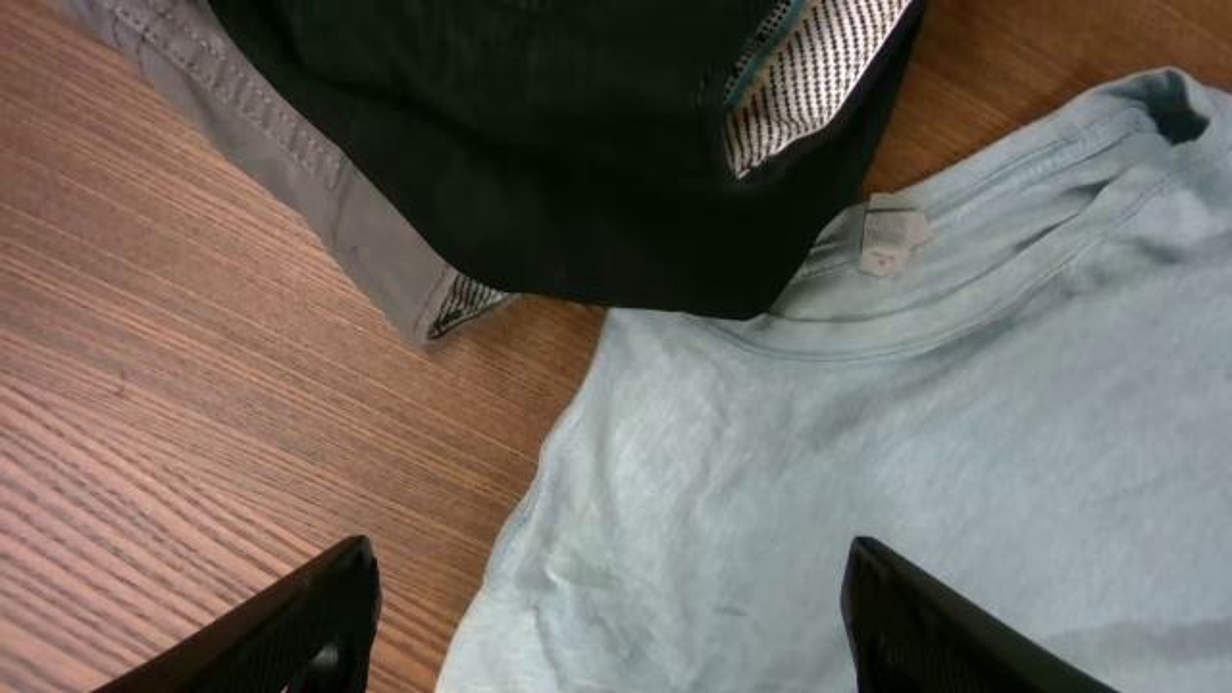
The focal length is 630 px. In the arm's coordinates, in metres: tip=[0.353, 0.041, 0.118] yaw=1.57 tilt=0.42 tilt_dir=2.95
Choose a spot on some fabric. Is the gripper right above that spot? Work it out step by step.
Fabric: pixel (969, 412)
Where the gripper would land: (582, 426)
Error right in the image: about 0.149 m
Error up in the image: about 0.004 m
Image right, in the arm's axes = (cos(yaw), sin(yaw)) = (cos(1.57), sin(1.57)) = (0.001, 1.000)
Image up, in the arm's axes = (-sin(yaw), cos(yaw)) = (-1.000, 0.001)
Move = error right * image right + error up * image up = 0.149 * (0.001, 1.000) + 0.004 * (-1.000, 0.001) = (-0.004, 0.149) m
Goal = tip + move = (0.353, 0.041) + (-0.004, 0.149) = (0.349, 0.190) m
Length of the move = sqrt((-0.004)^2 + 0.149^2) = 0.149 m
Lined up (within 0.02 m)? 0.149 >= 0.02, so no
